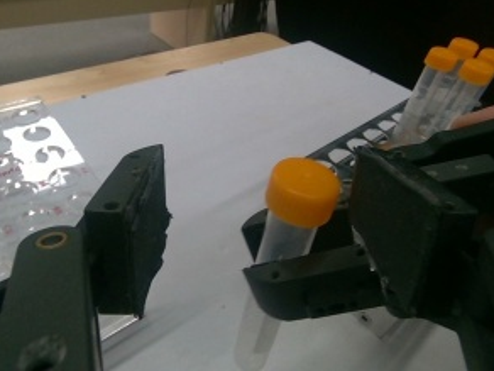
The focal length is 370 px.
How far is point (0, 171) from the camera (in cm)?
21.1
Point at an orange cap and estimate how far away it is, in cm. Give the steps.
Position in the image: (305, 185)
Edge pixels: (271, 177), (333, 208)
Apparent size = sqrt((333 - 271)^2 + (208 - 177)^2) = 69 px
Real size ≈ 2.0 cm
Distance from the camera = focal length * real size / apparent size = 370 * 2.0 / 69 = 10.7 cm
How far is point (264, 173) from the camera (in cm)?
34.5
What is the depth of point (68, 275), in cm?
6.1
